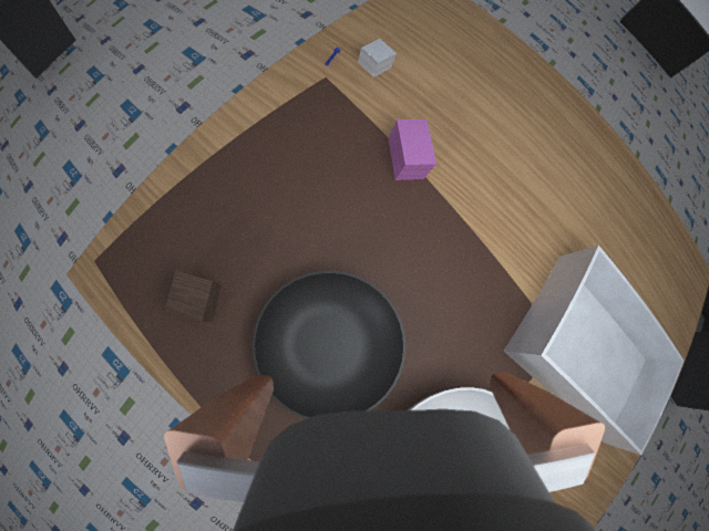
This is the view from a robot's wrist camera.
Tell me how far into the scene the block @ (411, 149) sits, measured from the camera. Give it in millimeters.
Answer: I'd say 434 millimeters.
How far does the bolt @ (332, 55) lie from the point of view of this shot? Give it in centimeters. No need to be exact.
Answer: Roughly 49 centimeters.
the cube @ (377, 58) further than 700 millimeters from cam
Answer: No.
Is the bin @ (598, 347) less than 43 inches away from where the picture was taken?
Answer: Yes.
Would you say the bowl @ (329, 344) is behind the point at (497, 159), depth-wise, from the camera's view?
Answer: No.
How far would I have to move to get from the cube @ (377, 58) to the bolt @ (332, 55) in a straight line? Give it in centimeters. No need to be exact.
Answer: That's roughly 7 centimeters.
